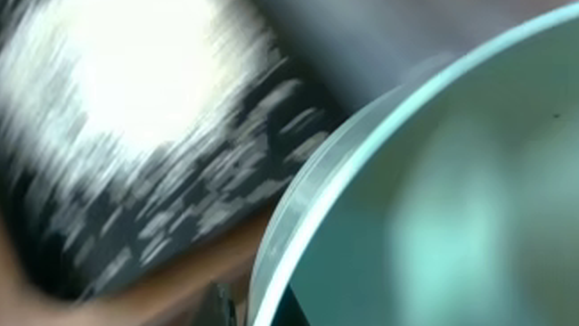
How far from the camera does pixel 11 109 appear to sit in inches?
12.67

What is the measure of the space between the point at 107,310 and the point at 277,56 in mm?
175

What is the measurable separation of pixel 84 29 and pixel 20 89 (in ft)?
0.18

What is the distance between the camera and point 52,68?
1.094 feet

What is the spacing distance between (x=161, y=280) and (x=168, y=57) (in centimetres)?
13.2

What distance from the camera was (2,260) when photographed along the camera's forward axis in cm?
29.2

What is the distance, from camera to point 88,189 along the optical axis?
310 millimetres

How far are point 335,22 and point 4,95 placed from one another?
0.682ft

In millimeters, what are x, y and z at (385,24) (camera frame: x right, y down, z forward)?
(60, -89, 370)

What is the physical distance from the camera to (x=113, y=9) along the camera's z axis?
1.156 feet

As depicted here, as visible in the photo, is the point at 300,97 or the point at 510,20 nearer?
the point at 300,97

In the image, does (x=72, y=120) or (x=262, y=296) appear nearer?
(x=262, y=296)

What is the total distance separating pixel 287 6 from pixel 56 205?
18.7cm

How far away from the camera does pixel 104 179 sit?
0.31m

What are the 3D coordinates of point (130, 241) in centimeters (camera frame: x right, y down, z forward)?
(-8.4, 4.1, 30.3)

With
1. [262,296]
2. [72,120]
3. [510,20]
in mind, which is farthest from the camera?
[510,20]

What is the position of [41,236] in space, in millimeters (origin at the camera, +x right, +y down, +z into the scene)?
(-131, 39, 298)

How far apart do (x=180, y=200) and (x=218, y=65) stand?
0.09 metres

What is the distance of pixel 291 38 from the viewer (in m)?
0.36

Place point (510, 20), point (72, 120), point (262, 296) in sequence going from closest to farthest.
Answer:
1. point (262, 296)
2. point (72, 120)
3. point (510, 20)

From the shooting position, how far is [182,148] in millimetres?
324

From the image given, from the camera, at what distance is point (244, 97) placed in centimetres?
34.1

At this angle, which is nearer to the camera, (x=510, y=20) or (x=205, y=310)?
(x=205, y=310)
